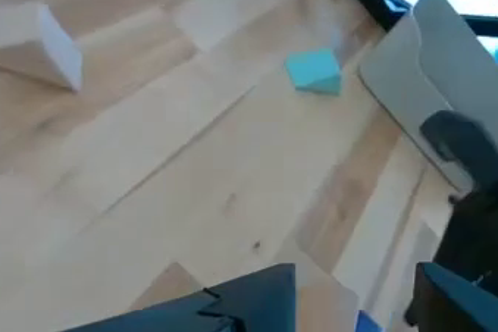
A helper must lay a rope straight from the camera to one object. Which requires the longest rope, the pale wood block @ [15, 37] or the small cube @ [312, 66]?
The small cube

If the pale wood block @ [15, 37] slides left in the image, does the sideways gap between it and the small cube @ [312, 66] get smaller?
No

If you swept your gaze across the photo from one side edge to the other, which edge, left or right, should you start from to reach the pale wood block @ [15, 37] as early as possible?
Left

